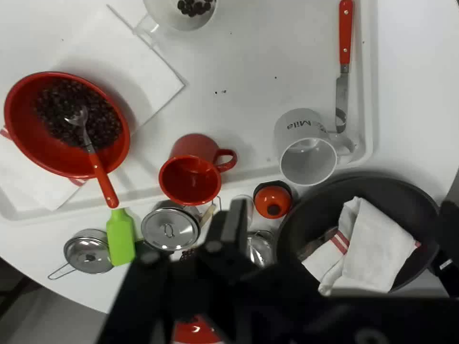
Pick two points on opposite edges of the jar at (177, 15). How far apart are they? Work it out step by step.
Actual size ≈ 8.0 cm
Edge pixels: (150, 15), (212, 15)
Apparent size = 212 - 150 = 62 px
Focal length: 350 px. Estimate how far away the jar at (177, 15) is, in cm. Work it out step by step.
Distance = focal length · actual size / apparent size = 350 · 8.0 / 62 = 45.2 cm
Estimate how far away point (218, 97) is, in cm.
52.4
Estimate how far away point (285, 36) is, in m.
0.48
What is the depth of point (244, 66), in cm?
50.1
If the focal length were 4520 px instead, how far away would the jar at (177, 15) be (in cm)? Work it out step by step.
Distance = focal length · actual size / apparent size = 4520 · 8.0 / 62 = 583.2 cm
